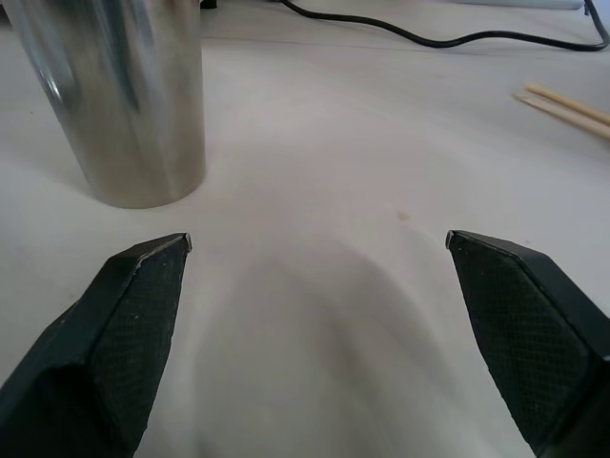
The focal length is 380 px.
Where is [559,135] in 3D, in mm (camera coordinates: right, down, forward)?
(154, -55, 221)

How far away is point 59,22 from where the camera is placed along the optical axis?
101 millimetres

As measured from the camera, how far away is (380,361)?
107 mm

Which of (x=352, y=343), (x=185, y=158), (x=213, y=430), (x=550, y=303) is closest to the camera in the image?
(x=550, y=303)

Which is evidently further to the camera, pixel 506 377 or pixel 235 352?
pixel 235 352

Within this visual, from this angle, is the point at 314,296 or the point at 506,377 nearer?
the point at 506,377

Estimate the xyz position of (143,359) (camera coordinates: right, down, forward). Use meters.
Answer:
(-0.029, 0.025, 0.070)

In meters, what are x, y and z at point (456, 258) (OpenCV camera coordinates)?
(0.041, 0.008, 0.098)

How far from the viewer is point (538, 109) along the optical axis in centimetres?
24.9

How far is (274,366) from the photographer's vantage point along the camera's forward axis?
0.10 meters

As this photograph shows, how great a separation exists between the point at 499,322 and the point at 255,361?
63 mm

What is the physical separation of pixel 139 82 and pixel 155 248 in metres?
0.06

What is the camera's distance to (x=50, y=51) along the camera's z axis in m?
0.11

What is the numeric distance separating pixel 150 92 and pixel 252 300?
0.07m

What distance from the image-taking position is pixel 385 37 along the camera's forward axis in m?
0.34

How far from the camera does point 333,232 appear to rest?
147 mm

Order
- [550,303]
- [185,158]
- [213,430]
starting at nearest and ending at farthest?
[550,303] < [213,430] < [185,158]

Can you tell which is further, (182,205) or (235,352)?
(182,205)

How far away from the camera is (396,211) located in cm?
15.9

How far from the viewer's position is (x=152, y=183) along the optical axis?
140 mm

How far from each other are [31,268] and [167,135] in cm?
6.2

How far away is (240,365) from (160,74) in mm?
92
